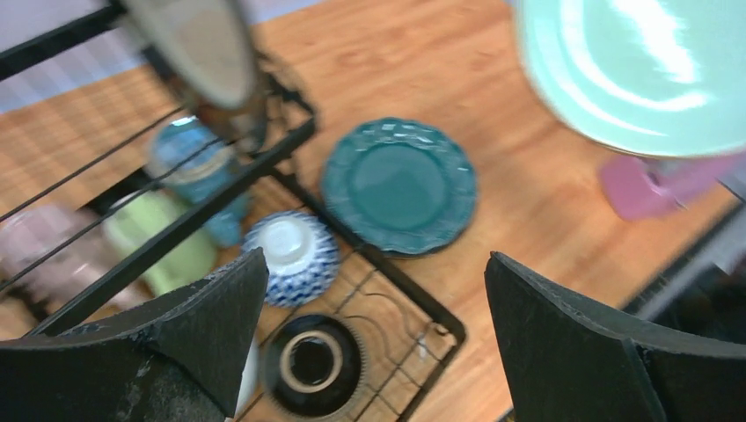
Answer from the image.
Input: Does the blue patterned bowl near x=294, y=237 have to be shifted right or left in the frame to come in line with the gripper?
Output: right
Input: To line up sideways with the teal plate near x=397, y=179, should the gripper move to the left or to the right?
Output: right
Input: Is the gripper's fingertip position short of the teal plate near x=397, y=179 after moving 60cm forward? Yes or no?
Output: No.
